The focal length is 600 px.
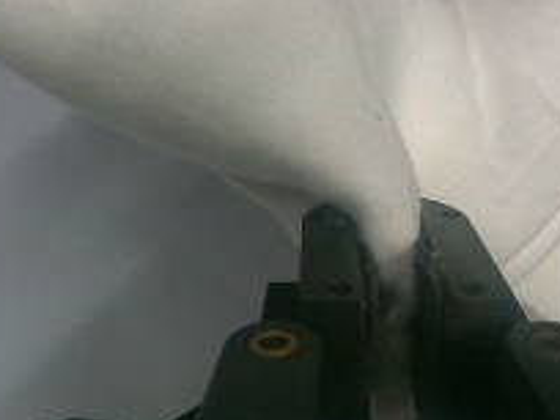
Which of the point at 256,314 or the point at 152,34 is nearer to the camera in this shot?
the point at 152,34

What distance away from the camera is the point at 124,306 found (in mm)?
184

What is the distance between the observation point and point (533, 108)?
0.098 m

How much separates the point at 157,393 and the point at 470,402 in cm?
12.4

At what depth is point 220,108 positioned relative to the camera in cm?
8.1

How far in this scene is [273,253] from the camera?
0.193 metres

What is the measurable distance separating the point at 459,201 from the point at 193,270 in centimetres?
11.1

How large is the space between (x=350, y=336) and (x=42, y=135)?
6.23 inches

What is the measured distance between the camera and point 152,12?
79mm

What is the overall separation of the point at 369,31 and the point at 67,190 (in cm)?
13.4

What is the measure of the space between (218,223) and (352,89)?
0.117 meters

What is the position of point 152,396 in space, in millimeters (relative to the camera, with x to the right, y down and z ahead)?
(-37, 55, 176)

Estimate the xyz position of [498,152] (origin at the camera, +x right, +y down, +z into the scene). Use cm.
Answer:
(3.6, -1.0, 9.7)

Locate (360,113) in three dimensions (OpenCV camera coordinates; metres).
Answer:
(0.011, -0.013, 0.084)

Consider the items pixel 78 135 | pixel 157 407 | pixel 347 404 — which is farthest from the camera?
pixel 78 135

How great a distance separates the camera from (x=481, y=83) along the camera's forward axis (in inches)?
3.88

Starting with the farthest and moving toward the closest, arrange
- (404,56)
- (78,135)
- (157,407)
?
(78,135)
(157,407)
(404,56)

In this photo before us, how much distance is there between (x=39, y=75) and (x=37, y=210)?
115mm

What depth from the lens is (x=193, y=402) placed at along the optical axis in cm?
17.6

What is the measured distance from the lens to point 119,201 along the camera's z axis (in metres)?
0.194

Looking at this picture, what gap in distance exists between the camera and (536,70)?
3.91 inches

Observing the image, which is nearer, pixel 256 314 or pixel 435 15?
pixel 435 15
